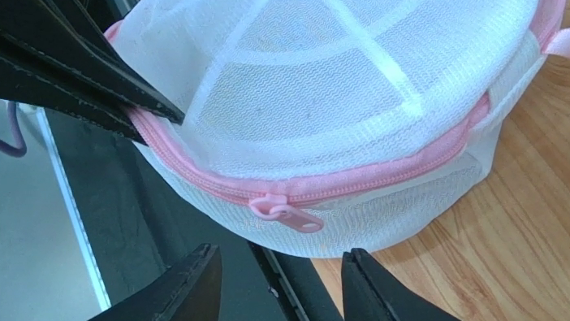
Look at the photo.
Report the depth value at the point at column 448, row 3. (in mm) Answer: 157 mm
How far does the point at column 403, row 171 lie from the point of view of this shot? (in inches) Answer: 5.6 in
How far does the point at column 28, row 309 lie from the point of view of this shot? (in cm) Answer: 40.6 cm
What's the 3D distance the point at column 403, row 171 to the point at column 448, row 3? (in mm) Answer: 53 mm
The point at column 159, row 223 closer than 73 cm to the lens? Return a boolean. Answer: true
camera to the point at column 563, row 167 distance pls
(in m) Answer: 0.230 m
